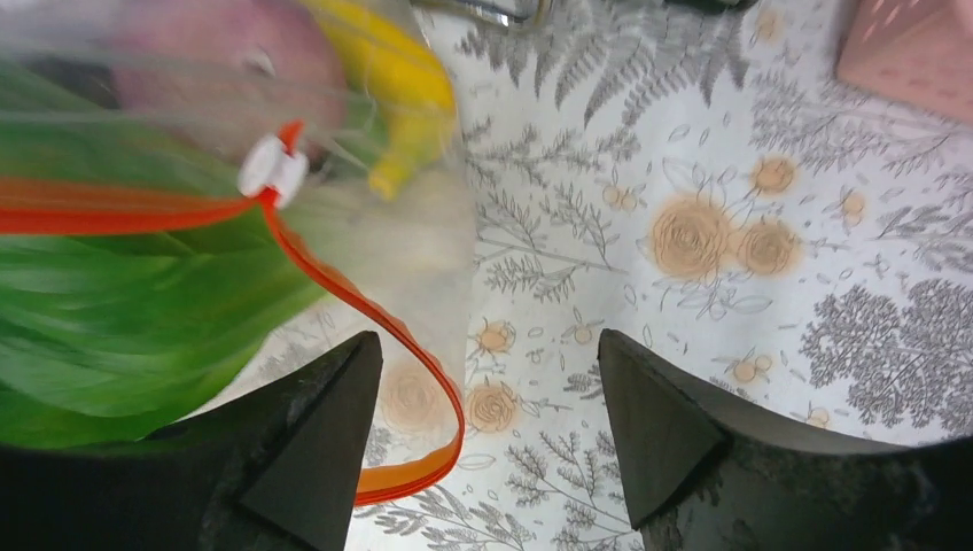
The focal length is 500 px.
The axial distance from the jaws to the yellow banana at 394,69 is 13 centimeters.
Relative to my fingers, the yellow banana at 394,69 is on my left.
